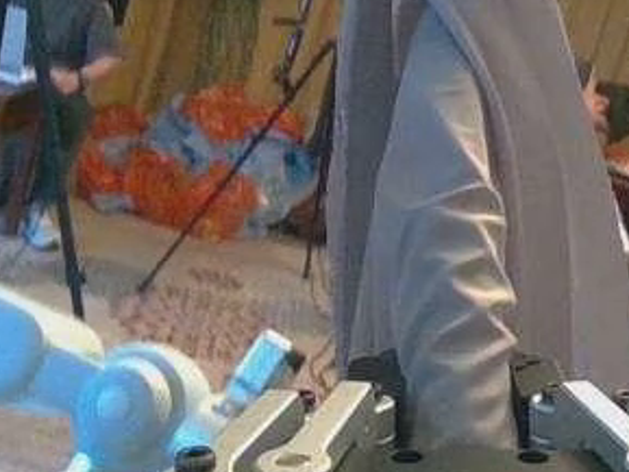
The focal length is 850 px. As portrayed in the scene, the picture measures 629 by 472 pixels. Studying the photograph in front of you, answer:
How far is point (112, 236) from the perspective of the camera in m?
3.53

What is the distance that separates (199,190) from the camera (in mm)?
3842

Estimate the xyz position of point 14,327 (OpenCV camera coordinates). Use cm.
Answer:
(-20.3, 6.1, 61.1)

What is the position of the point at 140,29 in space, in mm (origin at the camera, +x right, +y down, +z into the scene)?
(-967, -1164, 4841)

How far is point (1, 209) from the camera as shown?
3.23 metres

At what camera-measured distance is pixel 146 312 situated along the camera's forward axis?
2.90 meters

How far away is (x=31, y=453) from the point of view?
6.431ft

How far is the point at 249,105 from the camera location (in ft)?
14.03

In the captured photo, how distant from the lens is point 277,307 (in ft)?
10.67

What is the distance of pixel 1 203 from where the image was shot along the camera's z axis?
3.22 m

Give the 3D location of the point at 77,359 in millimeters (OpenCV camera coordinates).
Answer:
(-161, 84, 611)

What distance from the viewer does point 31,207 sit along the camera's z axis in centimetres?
315.0
